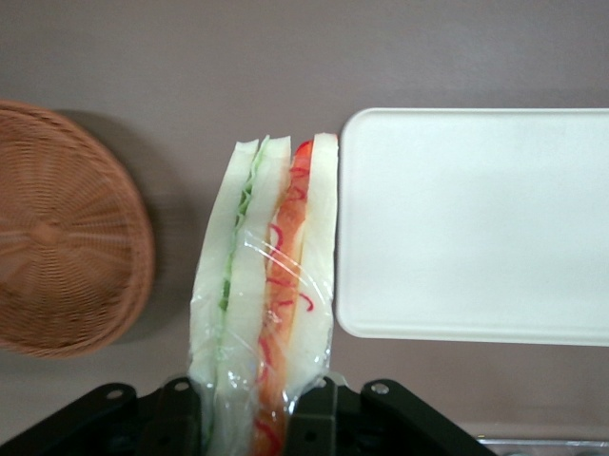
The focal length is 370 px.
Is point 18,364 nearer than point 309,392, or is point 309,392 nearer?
point 309,392

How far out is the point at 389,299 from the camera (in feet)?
1.459

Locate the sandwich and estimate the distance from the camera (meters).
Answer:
[271, 295], 0.121 meters

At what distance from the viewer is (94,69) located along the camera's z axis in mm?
406

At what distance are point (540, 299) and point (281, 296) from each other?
0.425m

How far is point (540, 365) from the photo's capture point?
455 millimetres

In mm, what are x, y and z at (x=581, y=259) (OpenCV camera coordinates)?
(312, 31, 416)

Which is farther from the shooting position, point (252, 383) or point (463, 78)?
point (463, 78)

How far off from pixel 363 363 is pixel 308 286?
0.386m

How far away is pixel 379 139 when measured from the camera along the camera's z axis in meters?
0.400

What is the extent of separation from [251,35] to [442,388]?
47.8 centimetres

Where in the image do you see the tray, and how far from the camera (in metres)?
(476, 223), 0.416 metres

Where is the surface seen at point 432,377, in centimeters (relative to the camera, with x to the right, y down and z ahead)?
(16.1, 18.6, 47.1)

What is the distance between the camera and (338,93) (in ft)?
1.291

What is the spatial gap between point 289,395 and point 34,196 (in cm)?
46.4

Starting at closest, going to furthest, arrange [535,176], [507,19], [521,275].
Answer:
[507,19], [535,176], [521,275]

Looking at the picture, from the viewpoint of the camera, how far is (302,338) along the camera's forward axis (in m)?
0.115

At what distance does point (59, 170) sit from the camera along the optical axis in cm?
42.2

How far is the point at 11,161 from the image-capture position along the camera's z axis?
0.424 m

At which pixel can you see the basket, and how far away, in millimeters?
(60, 233), 443 millimeters
